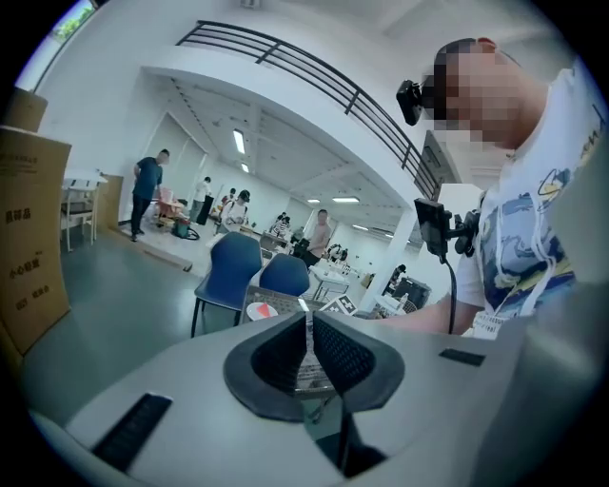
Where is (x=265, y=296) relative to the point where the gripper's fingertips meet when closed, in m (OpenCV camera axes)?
(-0.252, 0.281, 0.730)

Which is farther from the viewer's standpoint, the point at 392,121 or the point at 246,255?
the point at 392,121

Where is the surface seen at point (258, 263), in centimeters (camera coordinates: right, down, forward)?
(-42.6, 19.6, 125.7)

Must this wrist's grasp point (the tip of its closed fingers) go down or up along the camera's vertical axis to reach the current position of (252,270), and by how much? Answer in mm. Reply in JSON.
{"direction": "down", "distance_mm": 200}

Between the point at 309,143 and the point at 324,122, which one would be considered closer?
the point at 324,122

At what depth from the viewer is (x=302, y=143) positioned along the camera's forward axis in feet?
8.482

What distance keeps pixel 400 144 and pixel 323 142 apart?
5.384ft

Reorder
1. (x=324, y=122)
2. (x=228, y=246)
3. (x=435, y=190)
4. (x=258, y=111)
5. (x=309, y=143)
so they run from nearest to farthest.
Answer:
1. (x=228, y=246)
2. (x=324, y=122)
3. (x=258, y=111)
4. (x=309, y=143)
5. (x=435, y=190)

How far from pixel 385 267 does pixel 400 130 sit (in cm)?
290.7

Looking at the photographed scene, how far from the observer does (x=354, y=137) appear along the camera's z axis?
5.958ft

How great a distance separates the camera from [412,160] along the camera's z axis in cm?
251.2

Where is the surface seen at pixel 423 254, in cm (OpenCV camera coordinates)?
(285.3, 29.1, 288.1)

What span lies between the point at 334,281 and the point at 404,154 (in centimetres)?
298.3

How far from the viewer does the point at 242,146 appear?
304.1cm

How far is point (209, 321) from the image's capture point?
1110 mm

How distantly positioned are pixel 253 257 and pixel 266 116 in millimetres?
2559

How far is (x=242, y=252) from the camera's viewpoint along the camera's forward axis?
1.217 metres

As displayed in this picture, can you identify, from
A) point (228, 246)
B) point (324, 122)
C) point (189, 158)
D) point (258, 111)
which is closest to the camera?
point (228, 246)

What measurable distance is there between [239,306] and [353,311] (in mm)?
892

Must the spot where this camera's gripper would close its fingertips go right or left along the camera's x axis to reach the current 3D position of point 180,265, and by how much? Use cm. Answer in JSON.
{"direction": "left", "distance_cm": 190.0}

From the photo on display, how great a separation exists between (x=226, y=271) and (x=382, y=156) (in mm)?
2759

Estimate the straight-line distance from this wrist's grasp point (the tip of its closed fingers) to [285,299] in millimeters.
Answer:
866

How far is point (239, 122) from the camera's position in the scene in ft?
8.039

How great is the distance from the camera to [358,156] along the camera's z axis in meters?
1.935

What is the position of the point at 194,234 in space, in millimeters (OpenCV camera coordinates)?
(-2990, -214, 3316)

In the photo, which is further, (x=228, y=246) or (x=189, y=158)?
(x=189, y=158)

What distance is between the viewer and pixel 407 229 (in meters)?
2.686
